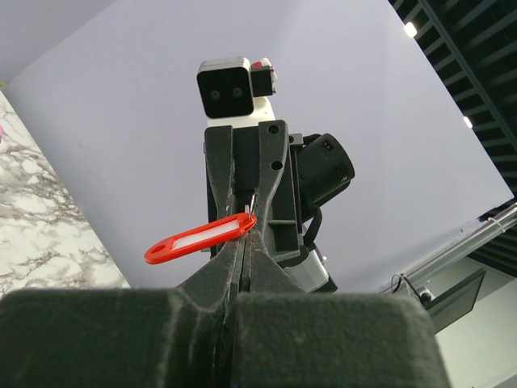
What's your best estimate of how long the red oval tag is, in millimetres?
Somewhere around 48 mm.
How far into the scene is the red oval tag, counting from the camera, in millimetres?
Around 124 mm.
